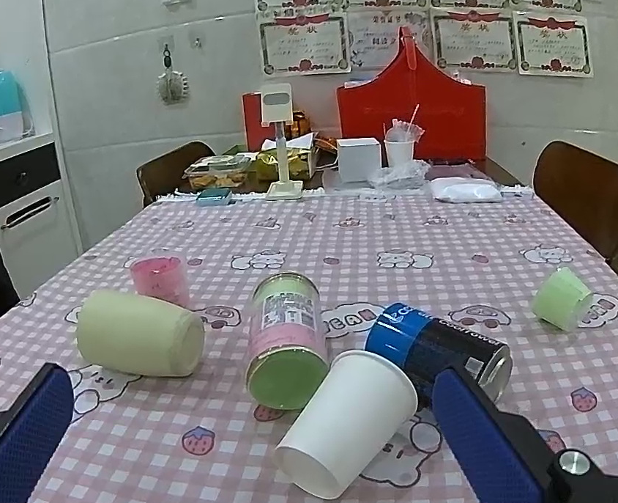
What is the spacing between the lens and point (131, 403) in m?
0.367

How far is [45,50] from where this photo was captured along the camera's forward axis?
1.371 meters

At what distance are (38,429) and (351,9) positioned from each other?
4.664ft

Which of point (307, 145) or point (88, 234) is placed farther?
point (88, 234)

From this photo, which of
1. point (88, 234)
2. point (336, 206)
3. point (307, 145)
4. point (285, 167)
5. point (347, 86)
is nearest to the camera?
point (336, 206)

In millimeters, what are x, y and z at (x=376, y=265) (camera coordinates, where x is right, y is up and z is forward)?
(93, -18, 613)

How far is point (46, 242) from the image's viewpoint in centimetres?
147.8

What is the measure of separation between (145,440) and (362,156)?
0.823 metres

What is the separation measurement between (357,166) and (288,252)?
43.3cm

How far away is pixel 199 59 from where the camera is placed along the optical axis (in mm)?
1366

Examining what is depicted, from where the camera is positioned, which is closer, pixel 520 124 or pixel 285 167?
pixel 285 167

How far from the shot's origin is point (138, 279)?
0.471 meters

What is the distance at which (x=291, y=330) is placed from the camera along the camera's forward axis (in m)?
0.355

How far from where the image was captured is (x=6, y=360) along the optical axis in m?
0.417

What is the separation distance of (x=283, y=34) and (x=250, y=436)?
1.276m

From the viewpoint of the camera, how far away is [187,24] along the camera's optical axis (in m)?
1.321

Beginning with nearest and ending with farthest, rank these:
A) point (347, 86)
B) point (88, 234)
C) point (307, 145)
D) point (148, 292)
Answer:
point (148, 292), point (307, 145), point (347, 86), point (88, 234)

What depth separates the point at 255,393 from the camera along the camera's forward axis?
34.8cm

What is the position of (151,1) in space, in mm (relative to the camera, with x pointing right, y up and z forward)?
(-513, 851, 1295)

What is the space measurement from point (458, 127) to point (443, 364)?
38.85 inches

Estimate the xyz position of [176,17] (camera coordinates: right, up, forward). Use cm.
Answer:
(-42.4, 77.8, 131.3)

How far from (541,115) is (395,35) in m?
0.544

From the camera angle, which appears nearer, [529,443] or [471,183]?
[529,443]
